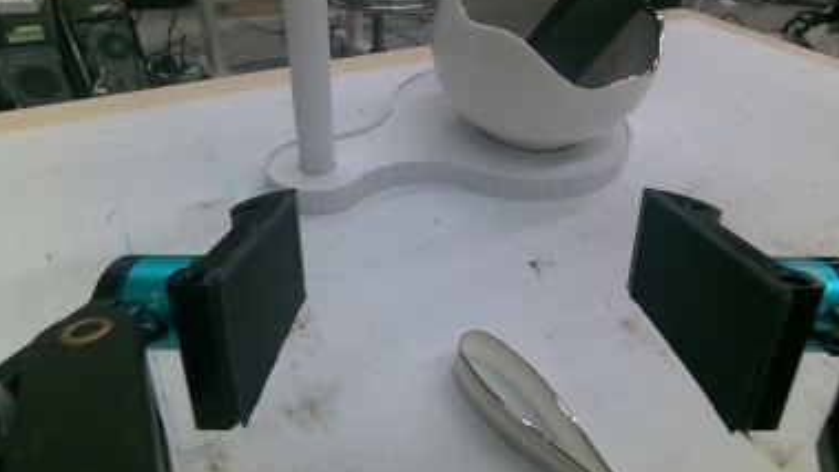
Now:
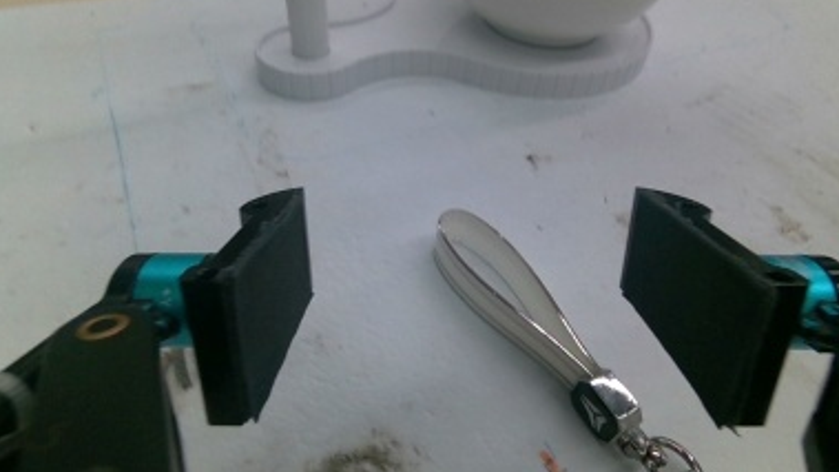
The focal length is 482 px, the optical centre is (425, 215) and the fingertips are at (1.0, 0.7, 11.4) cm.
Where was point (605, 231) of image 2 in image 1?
[612, 337]
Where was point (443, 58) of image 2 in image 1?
[443, 167]
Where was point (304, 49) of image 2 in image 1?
[312, 164]
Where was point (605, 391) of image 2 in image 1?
out of view
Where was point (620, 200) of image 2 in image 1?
[622, 301]
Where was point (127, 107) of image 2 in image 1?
[141, 229]
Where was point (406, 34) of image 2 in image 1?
[406, 144]
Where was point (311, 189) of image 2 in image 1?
[328, 308]
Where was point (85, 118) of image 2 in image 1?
[100, 244]
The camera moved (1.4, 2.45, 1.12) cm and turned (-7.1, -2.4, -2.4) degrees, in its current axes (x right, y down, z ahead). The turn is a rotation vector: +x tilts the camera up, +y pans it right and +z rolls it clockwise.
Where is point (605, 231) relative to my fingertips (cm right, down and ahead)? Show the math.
In image 1: (612, 337)
Lens distortion: small
Without the rotation = (612, 337) rotated by (7.1, 2.4, 2.4) degrees = (627, 285)
Parallax in y = 285 - 231 = 54 px
Pixels from centre = 285 - 215 = 70 px
Depth = (focal length * move down - pixels from centre * move ahead) / parallax = (482 * 2.45 - 70 * 1.12) / 54 = (1180.9 - 78.4) / 54 = 1102.5 / 54 = 20.4 cm
Right of the camera = (x - centre x) * depth / focal length = (605 - 425) * 20.4 / 482 = 7.6 cm
Down from the camera = (y - centre y) * depth / focal length = (231 - 215) * 20.4 / 482 = 0.7 cm
From the fingertips = (right, down, depth) - fingertips = (7.6, 0.7, 20.4) - (1.0, 0.7, 11.4) = (6.6, 0.0, 9.0) cm
Would closing now pinch that exact spot? no
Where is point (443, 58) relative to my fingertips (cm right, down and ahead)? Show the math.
In image 1: (443, 167)
Lens distortion: small
Without the rotation = (443, 167) rotated by (7.1, 2.4, 2.4) degrees = (467, 107)
Parallax in y = 107 - 58 = 49 px
Pixels from centre = 107 - 215 = -108 px
Depth = (focal length * move down - pixels from centre * move ahead) / parallax = (482 * 2.45 - (-108) * 1.12) / 49 = (1180.9 - (-120.96)) / 49 = 1301.86 / 49 = 26.6 cm
Right of the camera = (x - centre x) * depth / focal length = (443 - 425) * 26.6 / 482 = 1.0 cm
Down from the camera = (y - centre y) * depth / focal length = (58 - 215) * 26.6 / 482 = -8.7 cm
From the fingertips = (right, down, depth) - fingertips = (1.0, -8.7, 26.6) - (1.0, 0.7, 11.4) = (0.0, -9.4, 15.2) cm
Would closing now pinch that exact spot? no
